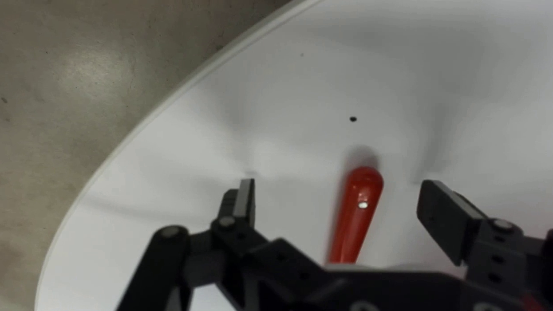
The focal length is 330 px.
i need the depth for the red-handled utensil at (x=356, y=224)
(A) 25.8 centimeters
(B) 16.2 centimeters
B
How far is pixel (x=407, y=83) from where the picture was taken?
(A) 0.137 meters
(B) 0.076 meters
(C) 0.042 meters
A
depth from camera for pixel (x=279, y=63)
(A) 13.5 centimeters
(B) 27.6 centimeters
A
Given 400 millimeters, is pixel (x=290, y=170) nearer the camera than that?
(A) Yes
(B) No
A
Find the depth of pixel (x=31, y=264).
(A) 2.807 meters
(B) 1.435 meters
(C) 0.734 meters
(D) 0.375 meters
B
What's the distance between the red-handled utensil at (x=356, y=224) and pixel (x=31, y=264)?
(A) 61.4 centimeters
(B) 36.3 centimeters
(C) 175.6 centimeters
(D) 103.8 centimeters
C
